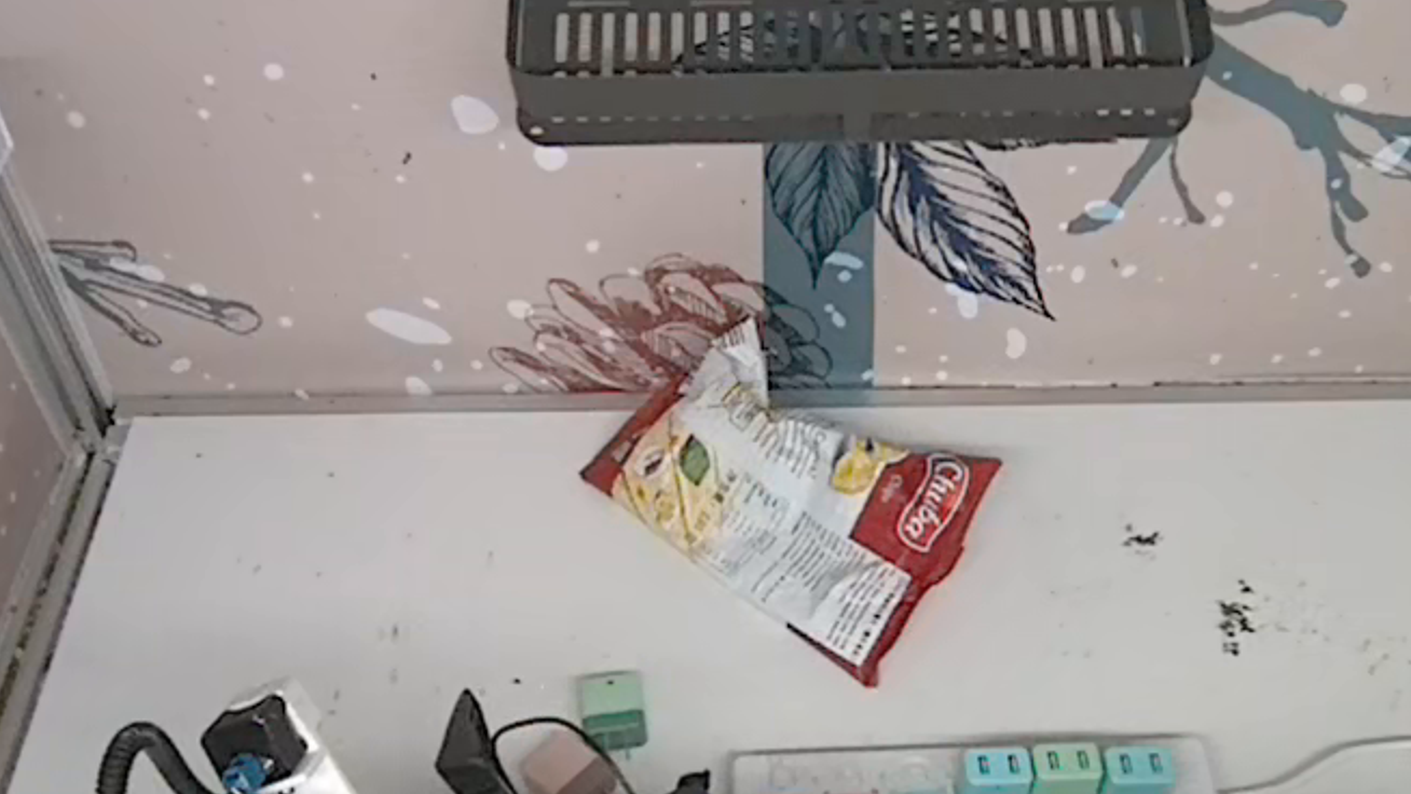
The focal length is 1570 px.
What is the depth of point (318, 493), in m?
1.186
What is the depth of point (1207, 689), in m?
1.067
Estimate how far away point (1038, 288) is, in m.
1.212
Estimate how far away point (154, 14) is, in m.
1.019
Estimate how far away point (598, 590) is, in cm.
113.7
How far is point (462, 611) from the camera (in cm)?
110.4
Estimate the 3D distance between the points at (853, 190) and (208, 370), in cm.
53.7
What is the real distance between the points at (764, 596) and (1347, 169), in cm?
52.2
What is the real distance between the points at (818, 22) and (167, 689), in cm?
64.0
